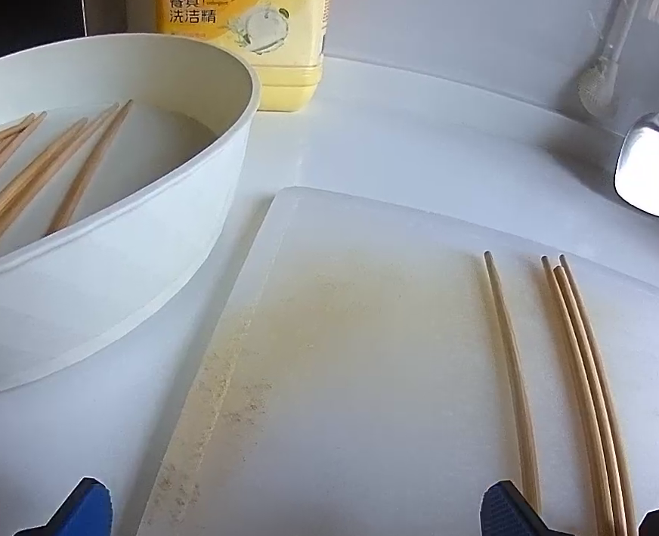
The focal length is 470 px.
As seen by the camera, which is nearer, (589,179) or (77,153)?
(77,153)

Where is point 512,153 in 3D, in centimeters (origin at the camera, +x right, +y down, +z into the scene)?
(16.6, -11.0, 39.6)

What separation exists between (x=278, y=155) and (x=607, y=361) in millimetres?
247

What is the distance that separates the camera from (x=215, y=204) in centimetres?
19.1

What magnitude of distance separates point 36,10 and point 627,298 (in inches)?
19.98

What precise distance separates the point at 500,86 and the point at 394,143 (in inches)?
6.00

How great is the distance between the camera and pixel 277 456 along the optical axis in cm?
14.9

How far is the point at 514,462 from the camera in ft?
0.52

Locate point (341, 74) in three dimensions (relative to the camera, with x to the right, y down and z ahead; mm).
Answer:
(14, -186, 416)

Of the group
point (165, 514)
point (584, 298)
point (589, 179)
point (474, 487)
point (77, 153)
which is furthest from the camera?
point (589, 179)

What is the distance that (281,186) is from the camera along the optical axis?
0.29m

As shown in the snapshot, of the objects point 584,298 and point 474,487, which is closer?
point 474,487

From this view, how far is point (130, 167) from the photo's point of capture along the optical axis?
0.25 metres

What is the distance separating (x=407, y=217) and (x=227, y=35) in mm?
204

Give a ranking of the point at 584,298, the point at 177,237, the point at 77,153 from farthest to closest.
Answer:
1. the point at 77,153
2. the point at 584,298
3. the point at 177,237

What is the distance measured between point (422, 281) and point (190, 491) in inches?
5.71

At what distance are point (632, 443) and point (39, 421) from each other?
10.30 inches

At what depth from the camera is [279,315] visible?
0.20 metres

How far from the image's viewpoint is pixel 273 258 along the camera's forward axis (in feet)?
0.73

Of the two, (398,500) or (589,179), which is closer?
(398,500)

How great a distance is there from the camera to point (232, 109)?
10.15 inches

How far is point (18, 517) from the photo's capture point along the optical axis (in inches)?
4.84

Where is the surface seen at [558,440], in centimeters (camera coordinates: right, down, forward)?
(9.7, 6.7, 16.7)
